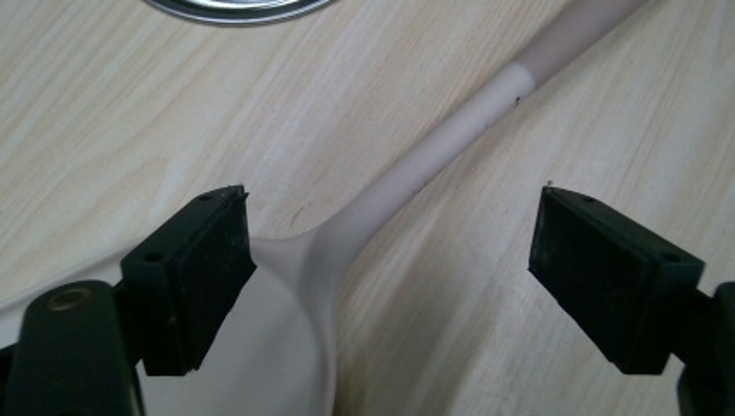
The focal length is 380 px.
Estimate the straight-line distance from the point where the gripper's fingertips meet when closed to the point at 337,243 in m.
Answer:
0.04

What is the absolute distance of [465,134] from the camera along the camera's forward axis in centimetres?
14.8

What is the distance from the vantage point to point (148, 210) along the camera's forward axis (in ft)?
0.47

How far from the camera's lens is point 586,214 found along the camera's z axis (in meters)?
0.08

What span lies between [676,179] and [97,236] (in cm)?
22.4

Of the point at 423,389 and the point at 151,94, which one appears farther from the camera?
the point at 151,94

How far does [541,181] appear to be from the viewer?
0.15m

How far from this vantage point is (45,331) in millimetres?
55

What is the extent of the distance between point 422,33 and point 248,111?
8.1 centimetres

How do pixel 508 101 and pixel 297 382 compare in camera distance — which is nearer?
pixel 297 382

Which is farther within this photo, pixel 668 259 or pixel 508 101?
pixel 508 101

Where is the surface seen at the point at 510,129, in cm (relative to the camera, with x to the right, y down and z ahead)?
(5.9, -3.2, 15.2)

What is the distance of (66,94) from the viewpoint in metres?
0.15

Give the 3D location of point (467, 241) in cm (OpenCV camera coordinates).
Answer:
(3.8, 1.3, 14.1)

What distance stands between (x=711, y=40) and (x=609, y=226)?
148 mm

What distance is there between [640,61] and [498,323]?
0.12 metres

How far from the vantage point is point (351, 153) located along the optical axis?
149mm

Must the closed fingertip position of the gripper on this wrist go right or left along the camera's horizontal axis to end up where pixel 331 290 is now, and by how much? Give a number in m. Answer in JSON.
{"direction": "left", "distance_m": 0.023}

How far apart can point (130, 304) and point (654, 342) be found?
0.09 meters

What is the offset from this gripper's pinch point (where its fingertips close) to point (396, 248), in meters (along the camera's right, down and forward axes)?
(0.001, 0.009, 0.028)

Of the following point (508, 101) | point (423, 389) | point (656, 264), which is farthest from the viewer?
point (508, 101)

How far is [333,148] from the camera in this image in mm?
150

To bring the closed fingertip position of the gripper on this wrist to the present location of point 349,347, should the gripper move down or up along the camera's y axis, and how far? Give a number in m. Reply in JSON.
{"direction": "down", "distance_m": 0.043}

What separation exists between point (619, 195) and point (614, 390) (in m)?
0.07

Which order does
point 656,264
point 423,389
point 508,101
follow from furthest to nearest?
point 508,101 → point 423,389 → point 656,264

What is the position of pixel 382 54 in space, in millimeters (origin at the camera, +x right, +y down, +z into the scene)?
(7, -65, 159)

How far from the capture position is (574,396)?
0.418 feet
